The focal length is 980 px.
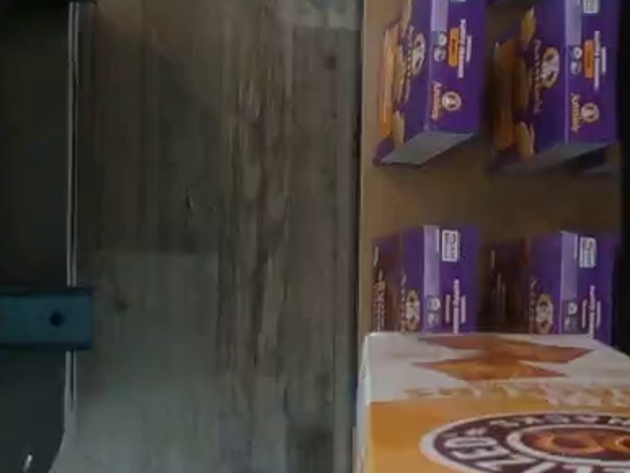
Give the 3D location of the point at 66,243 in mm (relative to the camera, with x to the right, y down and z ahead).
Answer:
(-170, 5, 688)

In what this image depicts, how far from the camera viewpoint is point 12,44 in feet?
2.258

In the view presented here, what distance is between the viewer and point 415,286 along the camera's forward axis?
808 millimetres

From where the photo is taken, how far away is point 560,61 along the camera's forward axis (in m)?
0.821

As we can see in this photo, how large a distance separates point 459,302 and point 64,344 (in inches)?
12.01

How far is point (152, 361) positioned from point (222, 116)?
0.263 metres

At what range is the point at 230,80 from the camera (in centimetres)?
104.7

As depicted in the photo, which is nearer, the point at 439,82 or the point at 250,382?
the point at 439,82

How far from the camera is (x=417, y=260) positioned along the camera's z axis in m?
0.805

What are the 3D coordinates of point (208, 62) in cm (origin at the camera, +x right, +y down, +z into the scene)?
(-11.2, -18.3, 104.5)

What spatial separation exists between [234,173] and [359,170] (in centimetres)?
13.6

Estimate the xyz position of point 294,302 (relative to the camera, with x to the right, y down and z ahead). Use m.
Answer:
(-0.021, 0.070, 1.039)

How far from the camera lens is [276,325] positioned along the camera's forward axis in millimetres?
1034

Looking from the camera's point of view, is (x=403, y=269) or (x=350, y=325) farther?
(x=350, y=325)

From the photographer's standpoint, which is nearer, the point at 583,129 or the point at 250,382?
the point at 583,129

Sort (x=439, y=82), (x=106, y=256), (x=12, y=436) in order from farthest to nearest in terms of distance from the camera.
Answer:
(x=106, y=256) > (x=439, y=82) > (x=12, y=436)

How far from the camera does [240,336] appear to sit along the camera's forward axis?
1028mm

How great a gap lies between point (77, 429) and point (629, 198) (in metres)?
0.736

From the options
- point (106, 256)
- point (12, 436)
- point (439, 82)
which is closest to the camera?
point (12, 436)

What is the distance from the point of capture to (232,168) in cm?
104.0

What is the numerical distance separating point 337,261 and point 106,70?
1.011ft

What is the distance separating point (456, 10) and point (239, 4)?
1.075 feet

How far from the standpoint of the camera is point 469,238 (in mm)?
785
